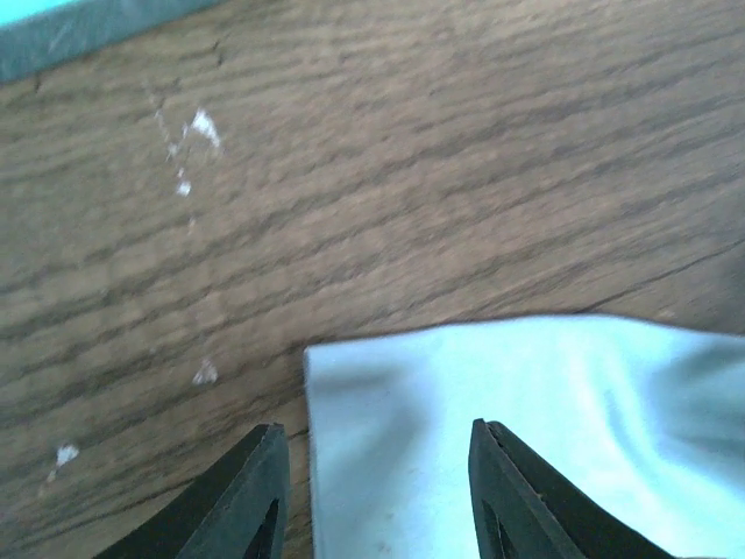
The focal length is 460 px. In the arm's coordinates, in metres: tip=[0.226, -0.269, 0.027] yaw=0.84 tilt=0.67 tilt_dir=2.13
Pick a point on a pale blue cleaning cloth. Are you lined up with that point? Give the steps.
Pale blue cleaning cloth: pixel (630, 404)
Going straight down, the gripper lands at: (363, 438)
Error right in the image ≈ 0.078 m
Error up in the image ≈ 0.006 m
Image right, in the arm's axes = (cos(yaw), sin(yaw)) = (cos(0.84), sin(0.84)) = (0.667, 0.745)
Image up, in the arm's axes = (-sin(yaw), cos(yaw)) = (-0.745, 0.667)
Move = error right * image right + error up * image up = 0.078 * (0.667, 0.745) + 0.006 * (-0.745, 0.667) = (0.048, 0.062) m
Target = tip + move = (0.226, -0.269) + (0.048, 0.062) = (0.274, -0.207) m
Length of the move = sqrt(0.048^2 + 0.062^2) = 0.078 m
Lined up (within 0.02 m)? 0.078 >= 0.02, so no
